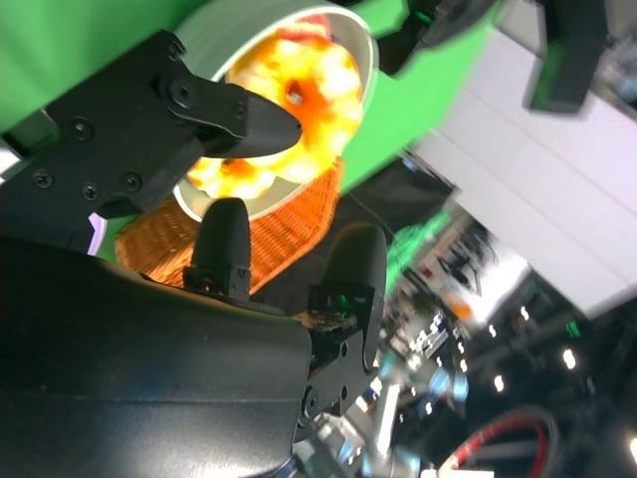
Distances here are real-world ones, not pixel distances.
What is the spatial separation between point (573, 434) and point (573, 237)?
2.437m

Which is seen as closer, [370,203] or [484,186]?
[370,203]

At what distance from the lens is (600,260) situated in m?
2.283

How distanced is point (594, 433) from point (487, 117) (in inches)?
120.62

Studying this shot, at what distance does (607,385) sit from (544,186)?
2.644 metres

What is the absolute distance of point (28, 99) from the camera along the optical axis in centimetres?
24.6

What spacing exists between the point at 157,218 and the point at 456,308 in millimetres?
3127

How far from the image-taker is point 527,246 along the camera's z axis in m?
2.612

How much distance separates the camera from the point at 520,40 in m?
2.142

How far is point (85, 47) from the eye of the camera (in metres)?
0.247

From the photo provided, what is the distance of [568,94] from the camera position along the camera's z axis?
12.47 inches

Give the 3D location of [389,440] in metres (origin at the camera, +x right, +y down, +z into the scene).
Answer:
(0.261, 0.803, 1.521)

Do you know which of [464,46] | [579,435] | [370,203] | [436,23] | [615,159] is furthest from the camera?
[579,435]

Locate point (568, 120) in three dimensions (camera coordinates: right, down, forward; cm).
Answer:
(135.4, -64.7, 211.2)

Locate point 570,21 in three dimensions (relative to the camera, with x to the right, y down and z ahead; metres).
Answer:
(0.194, -0.170, 0.300)

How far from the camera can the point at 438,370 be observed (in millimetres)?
1183

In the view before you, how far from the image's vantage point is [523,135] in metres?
2.326

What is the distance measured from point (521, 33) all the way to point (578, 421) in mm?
3592

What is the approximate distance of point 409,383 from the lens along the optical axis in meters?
1.270

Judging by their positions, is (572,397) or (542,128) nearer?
(542,128)

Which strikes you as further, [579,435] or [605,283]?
[579,435]

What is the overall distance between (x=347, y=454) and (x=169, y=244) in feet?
4.345

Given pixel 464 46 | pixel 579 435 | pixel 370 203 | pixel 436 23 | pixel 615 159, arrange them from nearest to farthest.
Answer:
pixel 436 23, pixel 464 46, pixel 370 203, pixel 615 159, pixel 579 435
